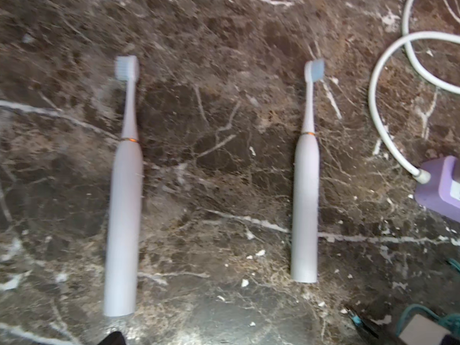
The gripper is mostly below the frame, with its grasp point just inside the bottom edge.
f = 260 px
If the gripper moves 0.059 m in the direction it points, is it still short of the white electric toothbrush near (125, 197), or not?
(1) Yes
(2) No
1
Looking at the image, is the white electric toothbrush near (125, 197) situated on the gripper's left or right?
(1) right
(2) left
2
